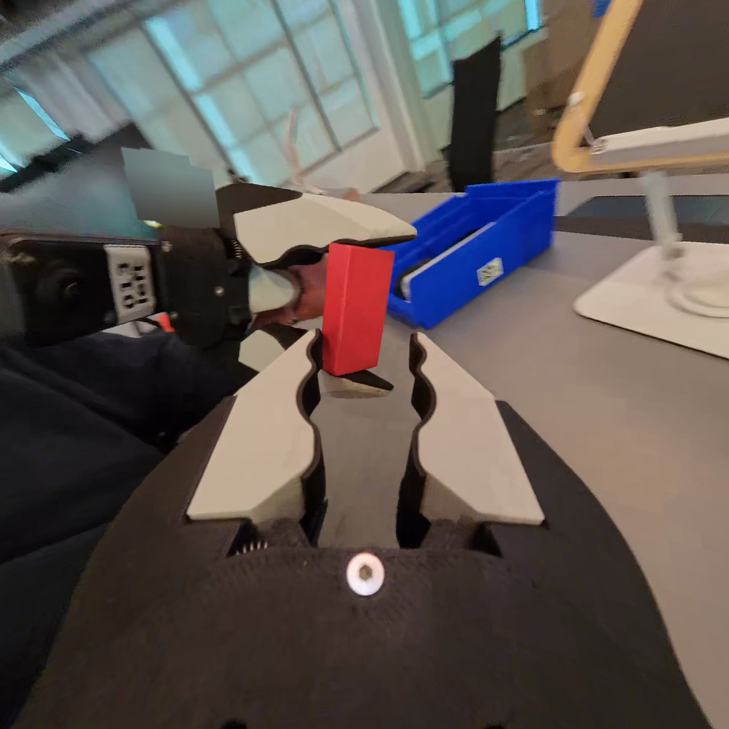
Give me the range from the camera to the wood-framed screen at (x=572, y=118).
approximately 32.7 centimetres
Tell me the distance between the camera and the blue bin at (x=493, y=252).
approximately 47.3 centimetres
Could you work out the distance between the red block at (x=355, y=307) and the wood-framed screen at (x=572, y=118)?
approximately 37.5 centimetres
Is the gap between the camera and the grey table at (x=552, y=394) smaller than 19 centimetres? Reply YES or NO.
NO
